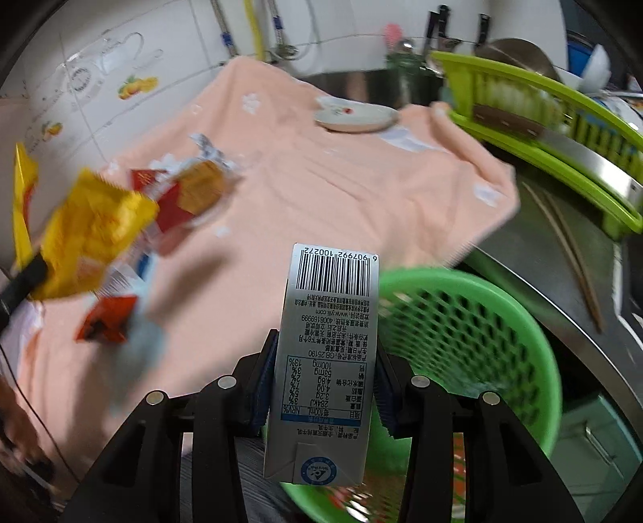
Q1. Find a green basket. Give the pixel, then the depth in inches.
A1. column 474, row 322, 9 inches

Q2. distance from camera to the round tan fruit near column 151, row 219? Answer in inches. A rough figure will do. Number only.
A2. not in view

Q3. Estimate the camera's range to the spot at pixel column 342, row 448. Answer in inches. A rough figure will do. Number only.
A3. 3

